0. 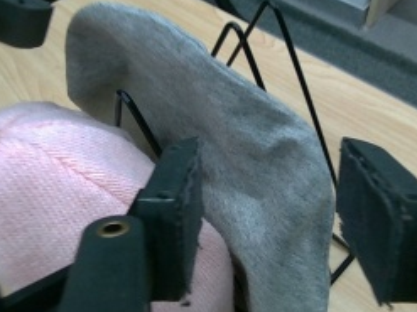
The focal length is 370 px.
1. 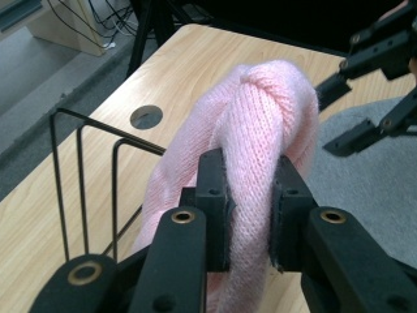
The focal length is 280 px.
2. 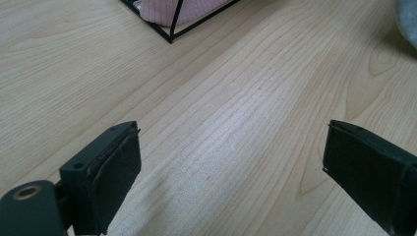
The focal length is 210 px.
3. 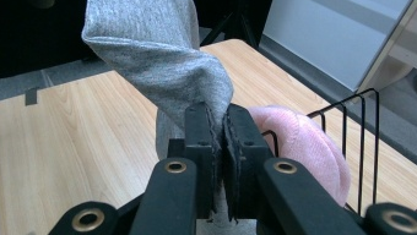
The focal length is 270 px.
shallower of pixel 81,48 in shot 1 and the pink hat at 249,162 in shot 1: pink hat at 249,162 in shot 1
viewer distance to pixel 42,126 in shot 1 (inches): 49.9
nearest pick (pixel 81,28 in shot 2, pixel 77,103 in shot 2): pixel 77,103 in shot 2
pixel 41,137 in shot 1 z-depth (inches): 48.2
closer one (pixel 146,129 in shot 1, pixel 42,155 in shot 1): pixel 146,129 in shot 1
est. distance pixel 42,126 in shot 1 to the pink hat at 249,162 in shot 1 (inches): 55.4
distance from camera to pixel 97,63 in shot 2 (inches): 6.6
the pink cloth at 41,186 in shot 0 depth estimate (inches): 4.6
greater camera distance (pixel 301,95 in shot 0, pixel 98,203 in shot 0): pixel 301,95 in shot 0
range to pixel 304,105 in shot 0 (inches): 14.7
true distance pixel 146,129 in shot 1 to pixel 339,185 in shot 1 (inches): 10.4
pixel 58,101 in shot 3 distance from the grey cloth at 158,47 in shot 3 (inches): 18.7
